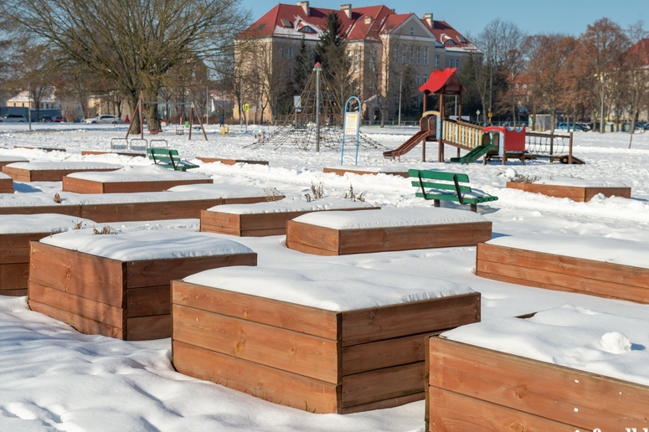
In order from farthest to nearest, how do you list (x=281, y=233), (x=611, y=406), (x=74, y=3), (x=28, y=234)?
(x=74, y=3), (x=281, y=233), (x=28, y=234), (x=611, y=406)

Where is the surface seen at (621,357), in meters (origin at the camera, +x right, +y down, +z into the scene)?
(1.29, 0.62, 3.57)

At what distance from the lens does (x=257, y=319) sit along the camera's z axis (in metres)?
4.81

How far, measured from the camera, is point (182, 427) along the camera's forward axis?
14.0 feet

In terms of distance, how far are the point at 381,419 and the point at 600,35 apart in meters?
75.4

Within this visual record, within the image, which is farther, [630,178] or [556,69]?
[556,69]

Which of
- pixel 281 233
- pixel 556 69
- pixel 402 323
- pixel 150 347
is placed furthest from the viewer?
pixel 556 69

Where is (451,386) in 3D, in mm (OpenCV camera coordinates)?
(596, 798, 3848)

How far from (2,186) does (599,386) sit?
13345 millimetres

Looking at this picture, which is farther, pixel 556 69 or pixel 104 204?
pixel 556 69

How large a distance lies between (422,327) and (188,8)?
147 feet

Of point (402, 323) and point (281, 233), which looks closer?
point (402, 323)

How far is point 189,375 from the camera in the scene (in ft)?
17.2

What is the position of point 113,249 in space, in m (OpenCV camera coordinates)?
(-1.58, 0.25, 6.20)

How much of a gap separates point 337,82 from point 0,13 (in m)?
34.5

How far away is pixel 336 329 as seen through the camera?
171 inches

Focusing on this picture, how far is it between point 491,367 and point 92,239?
394 centimetres

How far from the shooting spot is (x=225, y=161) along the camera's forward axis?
23.4 meters

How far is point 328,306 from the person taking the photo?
4.45 metres

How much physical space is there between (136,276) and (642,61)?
76036mm

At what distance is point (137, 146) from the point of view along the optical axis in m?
36.1

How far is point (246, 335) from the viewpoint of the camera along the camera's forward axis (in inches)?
192

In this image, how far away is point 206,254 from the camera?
20.8 ft
